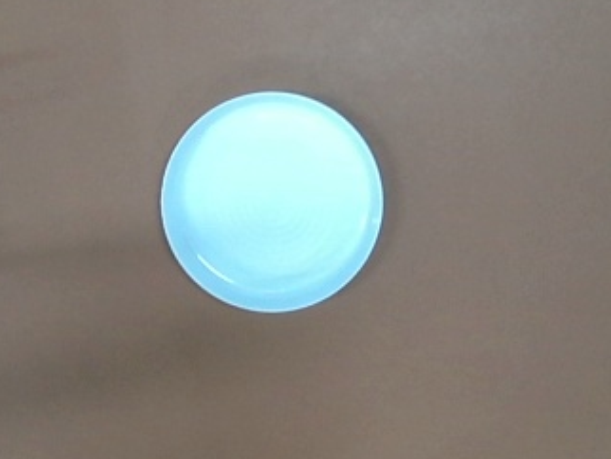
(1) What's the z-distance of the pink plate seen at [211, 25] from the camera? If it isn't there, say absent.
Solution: absent
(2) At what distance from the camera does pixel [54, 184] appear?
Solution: 621 mm, roughly.
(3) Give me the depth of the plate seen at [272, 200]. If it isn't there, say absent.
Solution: Depth: 625 mm.
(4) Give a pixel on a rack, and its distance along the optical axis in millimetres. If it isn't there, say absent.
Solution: absent
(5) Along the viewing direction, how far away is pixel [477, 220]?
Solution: It's about 630 mm away.
